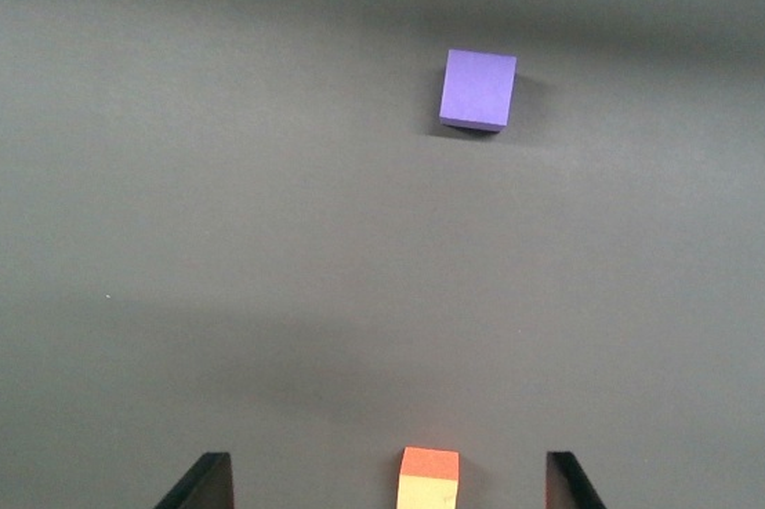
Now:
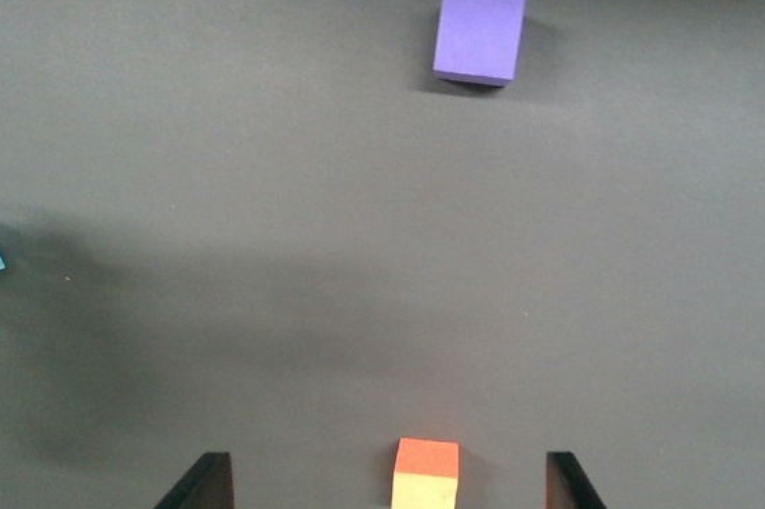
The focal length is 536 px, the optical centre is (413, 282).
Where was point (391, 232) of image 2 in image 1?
[400, 257]
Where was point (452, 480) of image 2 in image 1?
[453, 484]
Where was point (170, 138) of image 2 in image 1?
[208, 173]
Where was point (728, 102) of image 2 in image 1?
[692, 147]
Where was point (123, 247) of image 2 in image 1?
[160, 268]
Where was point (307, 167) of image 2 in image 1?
[327, 199]
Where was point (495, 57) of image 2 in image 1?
[491, 107]
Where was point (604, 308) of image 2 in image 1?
[589, 326]
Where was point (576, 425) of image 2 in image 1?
[567, 435]
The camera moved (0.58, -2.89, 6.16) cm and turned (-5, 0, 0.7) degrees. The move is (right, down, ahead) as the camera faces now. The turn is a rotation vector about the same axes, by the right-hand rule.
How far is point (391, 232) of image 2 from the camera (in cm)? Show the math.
Same point in image 1: (400, 257)
Lens distortion: small
Corrected for the turn = (400, 257) rotated by (5, 0, -0.7) degrees = (399, 210)
Disparity in y = 210 - 232 = -22 px
Pixels from centre = 210 - 282 = -72 px
Depth = (focal length × move down - pixels from centre × move ahead) / disparity = (536 × (-2.89) - (-72) × 6.16) / (-22) = (-1549.04 - (-443.52)) / (-22) = -1105.52 / (-22) = 50.3 cm
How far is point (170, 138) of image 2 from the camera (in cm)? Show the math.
Same point in image 1: (208, 173)
Lens distortion: small
Corrected for the turn = (208, 173) rotated by (5, 0, -0.7) degrees = (202, 126)
Disparity in x = 202 - 170 = 32 px
Pixels from centre = 202 - 413 = -211 px
Depth = (focal length × move right - pixels from centre × move ahead) / disparity = (536 × 0.58 - (-211) × 6.16) / 32 = (310.88 - (-1299.76)) / 32 = 1610.64 / 32 = 50.3 cm
